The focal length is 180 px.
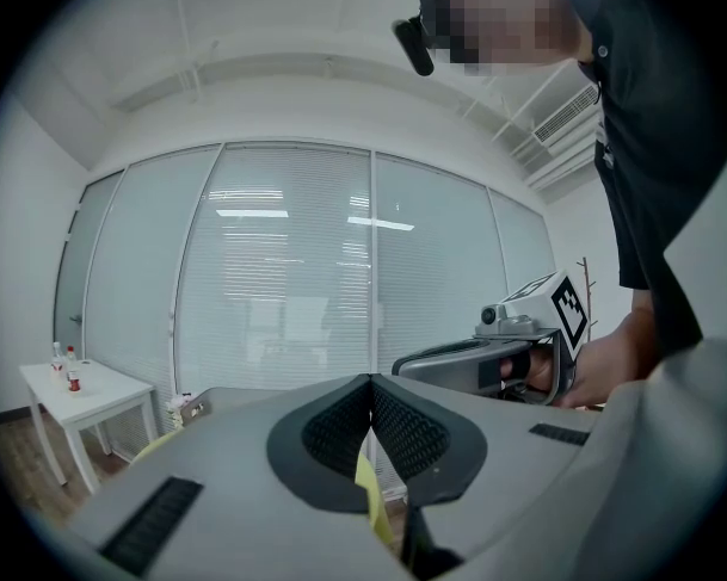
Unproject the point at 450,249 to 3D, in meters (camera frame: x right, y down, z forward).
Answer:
(0.563, -0.262, 1.076)

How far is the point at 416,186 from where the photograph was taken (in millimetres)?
1105

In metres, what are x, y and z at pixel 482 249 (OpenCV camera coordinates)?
(0.866, -0.294, 1.143)

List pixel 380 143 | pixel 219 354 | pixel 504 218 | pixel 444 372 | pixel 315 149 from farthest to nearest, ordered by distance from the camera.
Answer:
pixel 504 218
pixel 380 143
pixel 315 149
pixel 219 354
pixel 444 372

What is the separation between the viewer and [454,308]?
1018 mm

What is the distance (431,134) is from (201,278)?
2.057 meters

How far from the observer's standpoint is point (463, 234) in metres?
1.124

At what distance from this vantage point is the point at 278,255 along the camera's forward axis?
874mm

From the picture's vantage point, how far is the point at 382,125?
1.148m

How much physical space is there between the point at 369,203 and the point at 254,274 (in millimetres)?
756

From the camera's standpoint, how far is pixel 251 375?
76.7 centimetres

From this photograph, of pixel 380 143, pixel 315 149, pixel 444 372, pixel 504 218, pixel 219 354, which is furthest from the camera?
pixel 504 218

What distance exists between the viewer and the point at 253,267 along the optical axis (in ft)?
2.762

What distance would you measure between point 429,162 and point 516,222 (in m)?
1.003

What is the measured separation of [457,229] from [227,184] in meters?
1.535

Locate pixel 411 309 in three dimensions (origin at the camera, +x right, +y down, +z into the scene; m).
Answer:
(0.260, 0.105, 0.961)

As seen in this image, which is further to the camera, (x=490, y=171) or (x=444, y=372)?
(x=490, y=171)

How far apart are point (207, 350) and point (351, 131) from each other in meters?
1.679

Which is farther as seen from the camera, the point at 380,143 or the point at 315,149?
the point at 380,143

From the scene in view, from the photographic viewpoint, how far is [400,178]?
42.93 inches

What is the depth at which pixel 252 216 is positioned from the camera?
874mm

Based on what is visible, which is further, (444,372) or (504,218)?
(504,218)

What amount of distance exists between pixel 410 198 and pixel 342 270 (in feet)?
2.177
